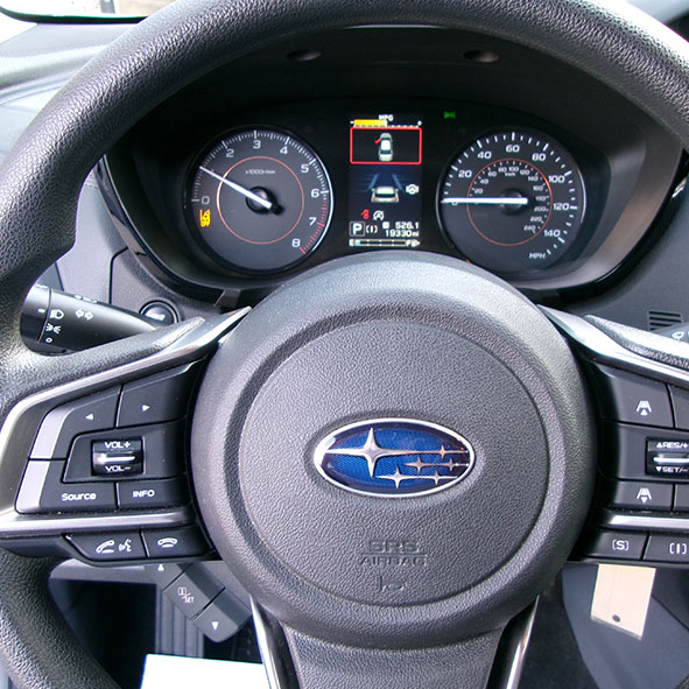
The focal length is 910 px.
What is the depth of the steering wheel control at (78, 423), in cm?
36.6
